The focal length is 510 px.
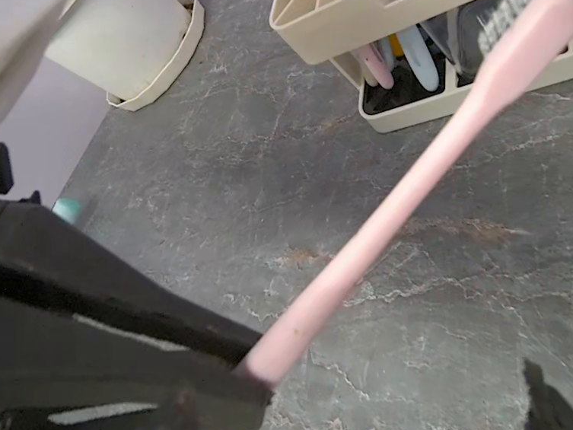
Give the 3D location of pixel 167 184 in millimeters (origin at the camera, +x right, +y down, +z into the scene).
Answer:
(-112, -32, 528)

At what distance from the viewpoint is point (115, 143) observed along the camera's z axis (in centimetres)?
64.4

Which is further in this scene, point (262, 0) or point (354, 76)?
point (262, 0)

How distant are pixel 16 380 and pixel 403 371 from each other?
8.20 inches

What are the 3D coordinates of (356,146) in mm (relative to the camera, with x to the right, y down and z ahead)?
(54, -48, 371)

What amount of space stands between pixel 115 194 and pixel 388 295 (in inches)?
14.89

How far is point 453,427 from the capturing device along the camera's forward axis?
25.9 centimetres

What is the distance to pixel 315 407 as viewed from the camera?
31.8cm

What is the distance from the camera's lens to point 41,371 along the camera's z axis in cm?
12.5

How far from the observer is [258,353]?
144 millimetres

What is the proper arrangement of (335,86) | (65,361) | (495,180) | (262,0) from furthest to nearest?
(262,0) → (335,86) → (495,180) → (65,361)

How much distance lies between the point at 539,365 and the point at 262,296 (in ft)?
0.644

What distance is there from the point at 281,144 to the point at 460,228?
0.186m

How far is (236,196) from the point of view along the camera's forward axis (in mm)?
445

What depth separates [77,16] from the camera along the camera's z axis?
0.515 metres

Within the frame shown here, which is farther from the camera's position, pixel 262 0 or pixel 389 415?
pixel 262 0

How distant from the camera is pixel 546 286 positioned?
0.812ft

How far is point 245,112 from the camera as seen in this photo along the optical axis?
487 millimetres

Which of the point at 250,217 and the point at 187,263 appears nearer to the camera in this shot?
the point at 250,217

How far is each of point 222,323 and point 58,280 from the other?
1.65 inches

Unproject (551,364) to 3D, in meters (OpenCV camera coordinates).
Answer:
(0.125, 0.064, 0.236)

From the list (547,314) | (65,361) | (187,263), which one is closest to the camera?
(65,361)

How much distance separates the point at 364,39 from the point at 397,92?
70 millimetres
